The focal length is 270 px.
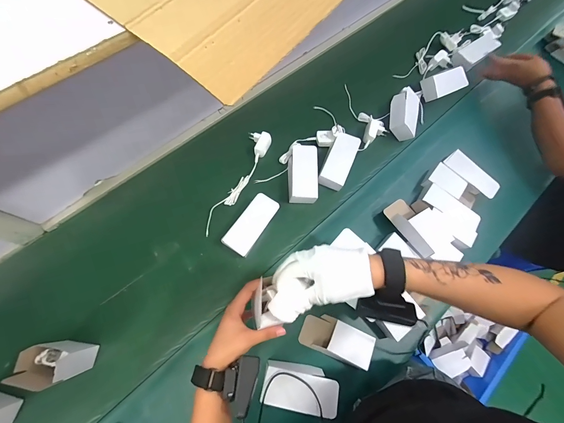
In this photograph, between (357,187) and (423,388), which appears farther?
(357,187)

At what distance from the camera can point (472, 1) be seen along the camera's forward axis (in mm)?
1062

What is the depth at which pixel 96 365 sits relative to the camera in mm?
543

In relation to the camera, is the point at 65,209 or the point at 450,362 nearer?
the point at 65,209

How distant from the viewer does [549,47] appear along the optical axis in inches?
38.33

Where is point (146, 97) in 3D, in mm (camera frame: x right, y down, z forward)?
(-322, -273, 645)

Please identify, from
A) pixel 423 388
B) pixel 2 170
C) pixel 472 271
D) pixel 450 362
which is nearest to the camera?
pixel 472 271

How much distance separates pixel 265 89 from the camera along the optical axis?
0.789 metres

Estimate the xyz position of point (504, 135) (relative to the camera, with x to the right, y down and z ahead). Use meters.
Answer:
(0.713, -0.245, 0.867)

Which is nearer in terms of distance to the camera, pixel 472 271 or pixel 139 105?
pixel 472 271

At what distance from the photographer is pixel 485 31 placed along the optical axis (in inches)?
37.29

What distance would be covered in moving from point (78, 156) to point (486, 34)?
1.300m

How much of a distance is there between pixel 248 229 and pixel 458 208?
51.3 centimetres

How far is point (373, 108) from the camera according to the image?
34.26 inches

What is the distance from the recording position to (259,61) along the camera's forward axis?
258 millimetres

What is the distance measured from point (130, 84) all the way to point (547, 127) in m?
1.100

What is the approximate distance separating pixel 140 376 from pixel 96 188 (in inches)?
17.20

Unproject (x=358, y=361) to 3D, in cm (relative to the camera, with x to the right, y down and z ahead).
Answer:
(15.2, 30.0, 54.0)

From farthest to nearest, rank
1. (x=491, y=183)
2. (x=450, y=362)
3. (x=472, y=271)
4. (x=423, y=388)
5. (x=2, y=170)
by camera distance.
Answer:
(x=450, y=362) → (x=491, y=183) → (x=2, y=170) → (x=423, y=388) → (x=472, y=271)

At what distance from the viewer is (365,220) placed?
0.690 meters

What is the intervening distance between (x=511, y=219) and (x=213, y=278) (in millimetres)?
802

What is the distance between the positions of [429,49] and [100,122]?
0.989 meters

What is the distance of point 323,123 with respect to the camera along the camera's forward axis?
77.2 cm
